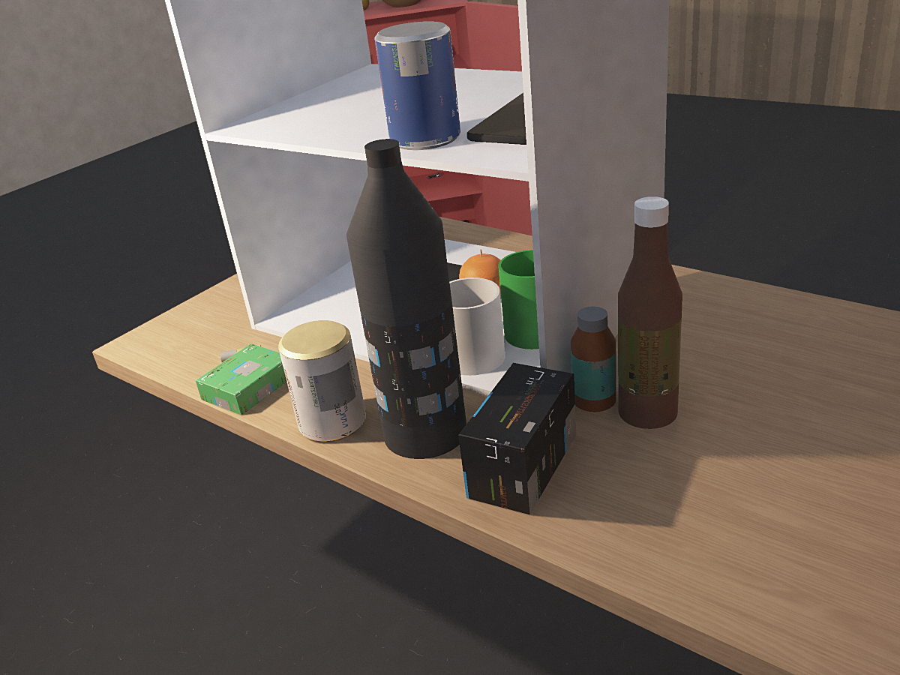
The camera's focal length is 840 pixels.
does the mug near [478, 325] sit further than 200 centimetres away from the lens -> No.
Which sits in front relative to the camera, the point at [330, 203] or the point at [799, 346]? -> point at [799, 346]
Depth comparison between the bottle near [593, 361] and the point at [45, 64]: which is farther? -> point at [45, 64]
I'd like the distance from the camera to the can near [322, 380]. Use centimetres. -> 84.5
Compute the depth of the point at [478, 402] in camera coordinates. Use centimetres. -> 92.0
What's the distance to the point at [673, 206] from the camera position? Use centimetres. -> 281.0
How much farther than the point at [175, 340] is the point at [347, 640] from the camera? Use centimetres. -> 31.3
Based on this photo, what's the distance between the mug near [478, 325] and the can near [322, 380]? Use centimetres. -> 18.4
